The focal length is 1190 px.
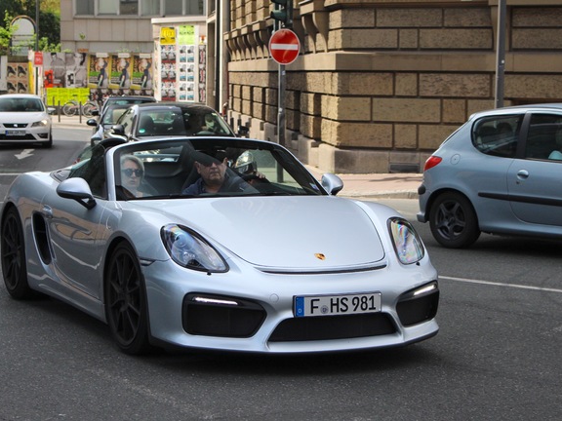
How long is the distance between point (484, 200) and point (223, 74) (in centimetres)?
3291

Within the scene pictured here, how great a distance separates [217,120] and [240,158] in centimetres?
1132

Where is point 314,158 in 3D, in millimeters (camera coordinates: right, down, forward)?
(720, -1116, 25443)

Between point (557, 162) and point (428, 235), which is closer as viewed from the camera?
point (557, 162)

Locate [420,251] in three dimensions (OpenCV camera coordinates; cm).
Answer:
(78, 23, 668)

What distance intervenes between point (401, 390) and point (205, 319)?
1048 millimetres

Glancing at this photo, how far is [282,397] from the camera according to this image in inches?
221

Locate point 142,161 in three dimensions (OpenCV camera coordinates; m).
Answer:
(-0.85, -0.30, 7.31)

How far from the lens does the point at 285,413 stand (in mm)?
5309

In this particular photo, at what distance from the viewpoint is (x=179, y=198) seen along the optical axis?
7.05 m

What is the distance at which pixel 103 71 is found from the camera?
7449 centimetres

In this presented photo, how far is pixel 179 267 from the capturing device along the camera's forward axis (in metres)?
6.07

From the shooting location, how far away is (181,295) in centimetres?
598

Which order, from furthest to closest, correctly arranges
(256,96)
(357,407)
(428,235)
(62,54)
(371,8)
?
(62,54) > (256,96) > (371,8) > (428,235) > (357,407)

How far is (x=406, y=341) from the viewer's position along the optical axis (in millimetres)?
6208

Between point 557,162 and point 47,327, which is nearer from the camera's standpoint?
point 47,327

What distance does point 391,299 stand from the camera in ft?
20.2

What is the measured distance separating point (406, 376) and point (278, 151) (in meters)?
2.28

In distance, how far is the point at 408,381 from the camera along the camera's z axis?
5.96m

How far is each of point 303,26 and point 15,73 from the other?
2075 inches

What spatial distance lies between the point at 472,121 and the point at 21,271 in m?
5.52

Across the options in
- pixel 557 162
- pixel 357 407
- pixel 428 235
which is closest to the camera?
pixel 357 407
